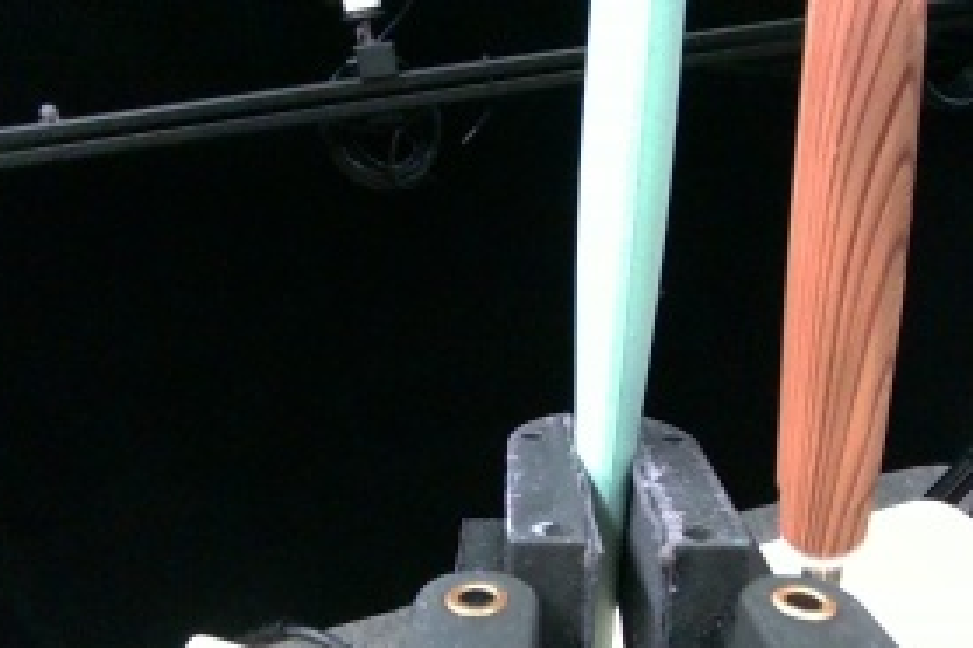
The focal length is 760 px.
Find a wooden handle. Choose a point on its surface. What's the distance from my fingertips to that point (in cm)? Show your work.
Where the fingertips would meet: pixel (580, 464), depth ≈ 11.2 cm
Wooden handle: pixel (834, 376), depth ≈ 13.3 cm
Ahead = object depth − fingertip depth = 13.3 − 11.2 = 2.1 cm
Right of the fingertips ≈ 4.6 cm
Down from the fingertips ≈ -1.4 cm
Straight-line distance = √(ahead² + right² + down²) = √(2.1² + 4.6² + (-1.4)²) = 5.2 cm
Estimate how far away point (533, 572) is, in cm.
7.6
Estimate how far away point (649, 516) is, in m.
0.080
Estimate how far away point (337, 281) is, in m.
1.054
